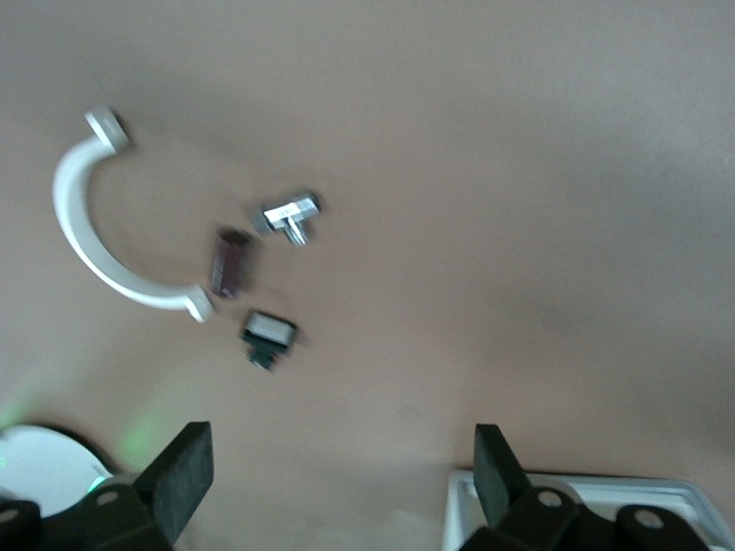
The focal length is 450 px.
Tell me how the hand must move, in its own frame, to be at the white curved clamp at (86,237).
26.2 centimeters left, then 8.1 centimeters up, then 26.5 centimeters forward.
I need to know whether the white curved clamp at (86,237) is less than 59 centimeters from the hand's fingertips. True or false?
True.
